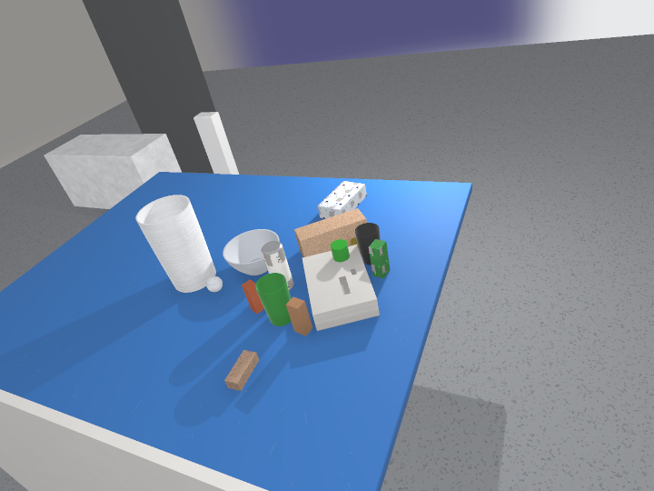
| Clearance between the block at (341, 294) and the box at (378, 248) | 1.9 cm |
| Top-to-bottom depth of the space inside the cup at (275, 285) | 10.8 cm |
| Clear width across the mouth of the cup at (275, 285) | 6.9 cm |
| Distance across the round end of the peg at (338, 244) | 4.3 cm |
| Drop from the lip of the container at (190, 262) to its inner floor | 23.1 cm |
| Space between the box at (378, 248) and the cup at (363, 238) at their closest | 1.0 cm |
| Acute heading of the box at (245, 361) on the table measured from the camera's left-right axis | 69° |
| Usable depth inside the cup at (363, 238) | 9.6 cm |
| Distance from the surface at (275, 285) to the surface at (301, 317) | 12.3 cm |
